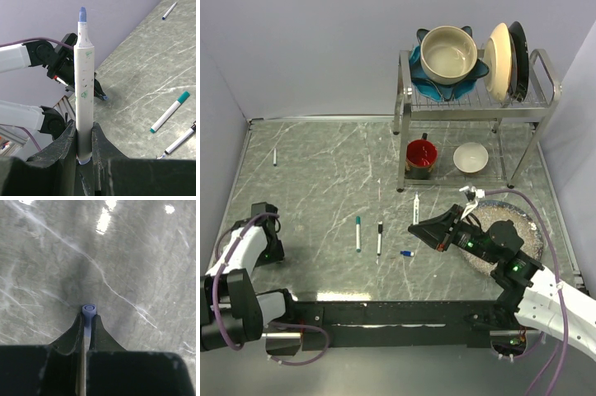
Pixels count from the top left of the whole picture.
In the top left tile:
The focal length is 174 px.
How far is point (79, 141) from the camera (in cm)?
12.9
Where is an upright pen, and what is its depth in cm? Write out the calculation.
Pixel: (83, 89)
Edge pixels: (74, 85), (94, 85)
Size in pixels = 94 - 74 = 20 px
Physical size ~ 1.3 cm
Distance from the camera = focal length * physical size / size in pixels = 174 * 1.3 / 20 = 11.3 cm
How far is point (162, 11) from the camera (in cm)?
67.6
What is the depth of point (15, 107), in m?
0.440
